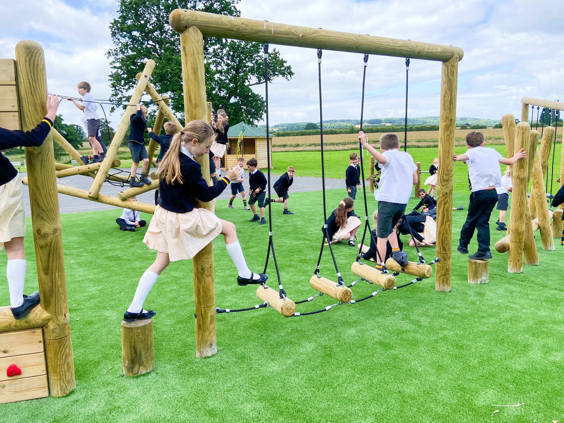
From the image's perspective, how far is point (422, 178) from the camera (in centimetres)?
2652

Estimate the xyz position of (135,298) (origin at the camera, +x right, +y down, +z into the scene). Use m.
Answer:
(-1.21, 0.72, 3.34)

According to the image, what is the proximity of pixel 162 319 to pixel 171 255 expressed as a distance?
1458mm

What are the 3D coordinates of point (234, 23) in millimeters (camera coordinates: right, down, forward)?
(-404, -1595, 3428)

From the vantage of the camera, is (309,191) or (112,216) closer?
(112,216)

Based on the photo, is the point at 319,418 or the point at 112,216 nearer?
the point at 319,418

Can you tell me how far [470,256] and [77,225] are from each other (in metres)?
9.08

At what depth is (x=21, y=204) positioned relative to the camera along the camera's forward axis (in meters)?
2.89

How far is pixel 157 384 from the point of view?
3.12m

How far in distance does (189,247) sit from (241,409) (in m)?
1.26

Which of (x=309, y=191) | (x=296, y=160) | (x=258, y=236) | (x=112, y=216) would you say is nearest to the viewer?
(x=258, y=236)

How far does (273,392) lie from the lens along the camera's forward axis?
2985 mm

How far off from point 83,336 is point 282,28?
3.49m

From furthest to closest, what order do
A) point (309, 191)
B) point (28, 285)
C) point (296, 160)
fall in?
1. point (296, 160)
2. point (309, 191)
3. point (28, 285)

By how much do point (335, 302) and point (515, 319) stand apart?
1888 millimetres

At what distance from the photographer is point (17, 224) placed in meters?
2.92

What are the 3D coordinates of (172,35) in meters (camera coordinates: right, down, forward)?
(-9.08, -14.65, 33.54)

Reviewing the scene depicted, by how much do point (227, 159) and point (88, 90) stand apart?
21378mm

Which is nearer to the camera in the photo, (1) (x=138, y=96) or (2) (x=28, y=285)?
(2) (x=28, y=285)

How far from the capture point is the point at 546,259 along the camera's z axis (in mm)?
6280

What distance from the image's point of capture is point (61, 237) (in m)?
2.97

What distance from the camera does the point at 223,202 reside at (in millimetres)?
14193

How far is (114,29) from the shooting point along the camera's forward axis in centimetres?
3338
